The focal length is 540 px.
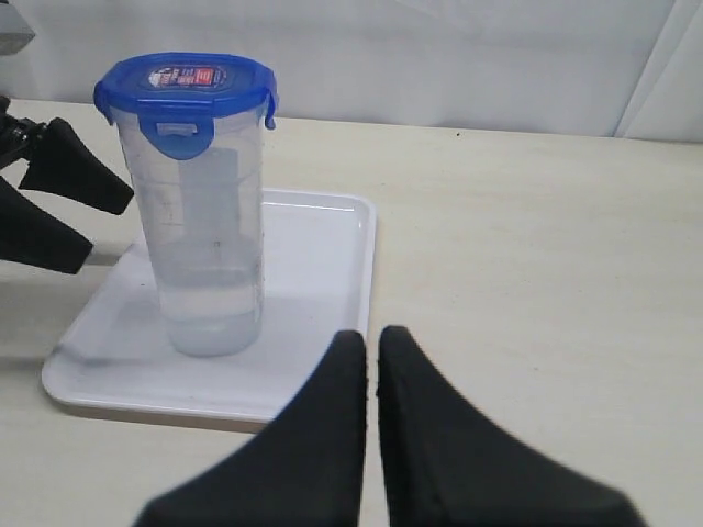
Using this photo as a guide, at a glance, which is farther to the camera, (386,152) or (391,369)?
(386,152)

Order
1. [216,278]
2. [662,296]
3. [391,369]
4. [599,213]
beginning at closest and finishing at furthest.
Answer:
[391,369] → [216,278] → [662,296] → [599,213]

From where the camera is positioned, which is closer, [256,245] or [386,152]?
[256,245]

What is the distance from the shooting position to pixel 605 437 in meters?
0.337

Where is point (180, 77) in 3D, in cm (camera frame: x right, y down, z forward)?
(-8.9, -8.6, 28.6)

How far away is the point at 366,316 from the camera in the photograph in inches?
15.98

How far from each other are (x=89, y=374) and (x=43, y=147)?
0.491ft

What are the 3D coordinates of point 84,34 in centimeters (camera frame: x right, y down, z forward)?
(-32.5, -25.2, 66.8)

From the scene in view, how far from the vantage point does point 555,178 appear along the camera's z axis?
0.624 meters

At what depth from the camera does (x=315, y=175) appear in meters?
0.600

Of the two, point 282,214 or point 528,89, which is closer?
point 282,214

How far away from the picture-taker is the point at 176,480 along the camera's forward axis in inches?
12.02

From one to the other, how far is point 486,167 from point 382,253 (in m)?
0.224

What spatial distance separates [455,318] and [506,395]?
0.247ft

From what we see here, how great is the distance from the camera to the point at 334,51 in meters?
0.653

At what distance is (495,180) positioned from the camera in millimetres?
614

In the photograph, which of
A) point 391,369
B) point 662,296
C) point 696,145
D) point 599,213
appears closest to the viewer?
point 391,369

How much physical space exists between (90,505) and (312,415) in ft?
0.901

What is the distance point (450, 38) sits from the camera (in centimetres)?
63.2

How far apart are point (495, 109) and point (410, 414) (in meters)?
0.660

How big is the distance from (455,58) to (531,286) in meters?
0.319

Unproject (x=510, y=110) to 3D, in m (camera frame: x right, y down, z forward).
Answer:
(0.201, -0.165, 0.686)

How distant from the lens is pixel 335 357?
100 mm
